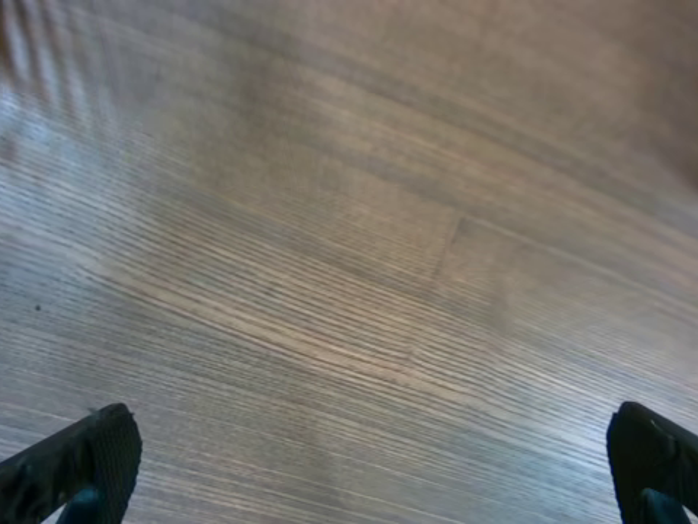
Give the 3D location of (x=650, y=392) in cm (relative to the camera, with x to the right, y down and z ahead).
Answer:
(17.6, 7.6, 26.3)

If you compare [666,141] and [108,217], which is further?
[666,141]

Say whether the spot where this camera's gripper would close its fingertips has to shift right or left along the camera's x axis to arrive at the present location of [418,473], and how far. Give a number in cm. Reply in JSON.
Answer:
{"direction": "right", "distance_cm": 3.0}

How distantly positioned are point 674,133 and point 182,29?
0.963 feet

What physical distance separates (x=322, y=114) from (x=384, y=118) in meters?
0.03

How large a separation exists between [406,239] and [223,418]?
0.12 metres

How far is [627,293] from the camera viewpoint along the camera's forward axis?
267 millimetres

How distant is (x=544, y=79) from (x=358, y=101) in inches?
4.53

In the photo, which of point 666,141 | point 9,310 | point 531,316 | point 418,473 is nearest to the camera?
point 9,310

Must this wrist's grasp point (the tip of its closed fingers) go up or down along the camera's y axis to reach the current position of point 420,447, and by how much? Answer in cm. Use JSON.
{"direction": "down", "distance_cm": 5.9}

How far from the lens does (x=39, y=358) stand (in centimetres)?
20.8

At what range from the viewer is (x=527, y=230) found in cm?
25.9

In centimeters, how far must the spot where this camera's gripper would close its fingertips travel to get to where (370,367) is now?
14.1

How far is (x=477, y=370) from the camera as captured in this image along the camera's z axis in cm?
24.5

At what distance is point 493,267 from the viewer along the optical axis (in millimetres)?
252

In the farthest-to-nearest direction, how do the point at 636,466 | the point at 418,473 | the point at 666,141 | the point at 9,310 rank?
1. the point at 666,141
2. the point at 418,473
3. the point at 9,310
4. the point at 636,466

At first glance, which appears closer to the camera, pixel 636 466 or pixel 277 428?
pixel 636 466

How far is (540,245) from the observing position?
25.9cm

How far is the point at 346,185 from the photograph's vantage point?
0.24 metres

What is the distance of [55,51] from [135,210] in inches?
3.20

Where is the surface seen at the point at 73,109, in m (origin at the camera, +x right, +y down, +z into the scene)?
(-0.125, -0.069, 0.221)

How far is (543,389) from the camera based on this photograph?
250mm

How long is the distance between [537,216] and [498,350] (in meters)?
0.08

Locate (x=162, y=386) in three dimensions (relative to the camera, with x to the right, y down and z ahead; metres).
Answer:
(-0.083, 0.056, 0.216)

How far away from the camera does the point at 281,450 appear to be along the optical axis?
22.2 centimetres

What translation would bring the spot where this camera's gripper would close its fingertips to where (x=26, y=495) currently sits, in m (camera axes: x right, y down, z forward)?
(-0.051, 0.000, -0.025)

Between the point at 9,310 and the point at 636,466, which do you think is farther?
the point at 9,310
